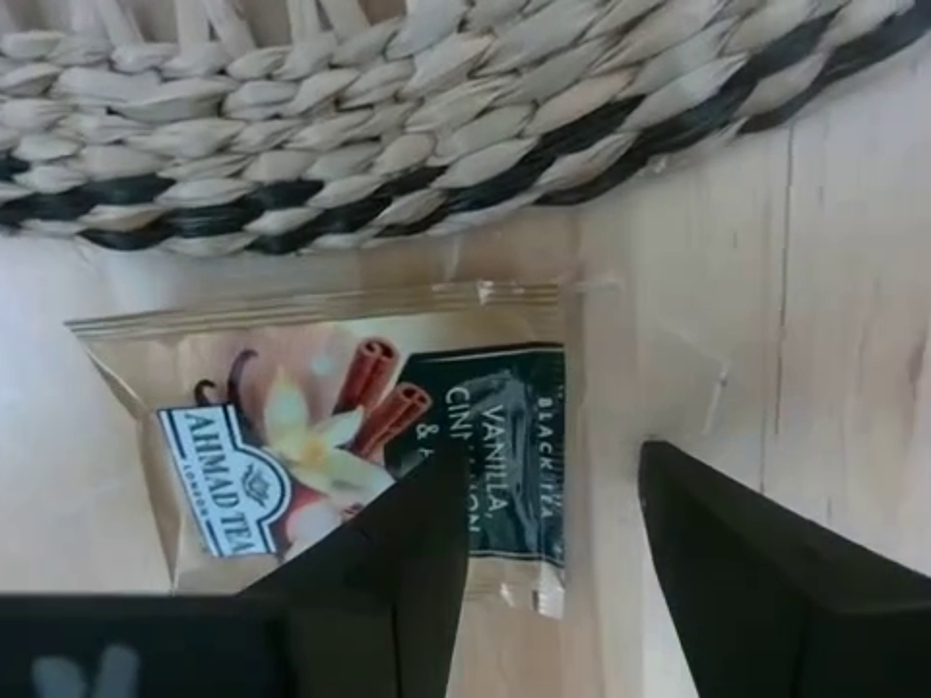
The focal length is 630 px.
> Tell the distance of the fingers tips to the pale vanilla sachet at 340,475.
The pale vanilla sachet at 340,475 is 3.7 centimeters away.
